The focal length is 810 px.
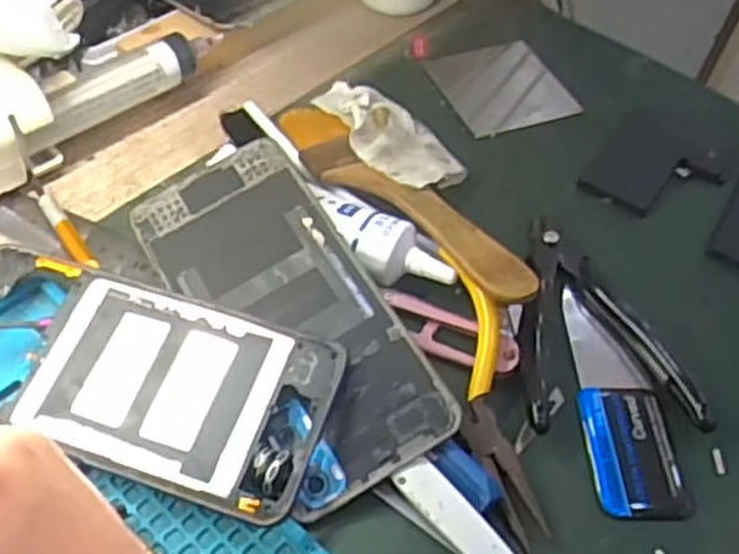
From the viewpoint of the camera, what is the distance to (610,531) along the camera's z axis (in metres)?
0.304

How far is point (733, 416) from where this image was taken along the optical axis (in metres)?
0.338

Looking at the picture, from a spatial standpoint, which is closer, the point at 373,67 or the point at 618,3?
the point at 373,67

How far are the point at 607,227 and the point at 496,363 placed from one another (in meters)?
0.109

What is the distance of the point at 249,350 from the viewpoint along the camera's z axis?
1.025ft

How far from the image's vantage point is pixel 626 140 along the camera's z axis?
1.452 ft

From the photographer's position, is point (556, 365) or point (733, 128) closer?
point (556, 365)

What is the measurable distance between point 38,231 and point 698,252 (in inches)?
12.35

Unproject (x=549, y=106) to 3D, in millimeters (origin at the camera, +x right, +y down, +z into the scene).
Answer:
(100, -95, 457)

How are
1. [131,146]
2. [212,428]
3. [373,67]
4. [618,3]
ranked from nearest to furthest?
[212,428]
[131,146]
[373,67]
[618,3]

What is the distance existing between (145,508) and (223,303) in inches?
3.40

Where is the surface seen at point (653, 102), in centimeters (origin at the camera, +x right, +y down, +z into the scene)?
(15.7, -9.7, 46.2)

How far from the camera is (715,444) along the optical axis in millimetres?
331

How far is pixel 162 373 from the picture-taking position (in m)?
0.308

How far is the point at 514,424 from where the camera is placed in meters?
0.331

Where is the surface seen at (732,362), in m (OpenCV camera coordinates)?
(0.155, 0.037, 0.357)

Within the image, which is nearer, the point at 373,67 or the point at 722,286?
the point at 722,286

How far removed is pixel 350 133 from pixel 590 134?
134mm

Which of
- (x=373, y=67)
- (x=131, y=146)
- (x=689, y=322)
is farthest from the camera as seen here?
(x=373, y=67)

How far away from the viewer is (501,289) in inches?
12.95

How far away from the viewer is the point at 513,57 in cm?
48.1

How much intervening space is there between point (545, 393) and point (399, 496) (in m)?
0.076

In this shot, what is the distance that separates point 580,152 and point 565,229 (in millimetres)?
57
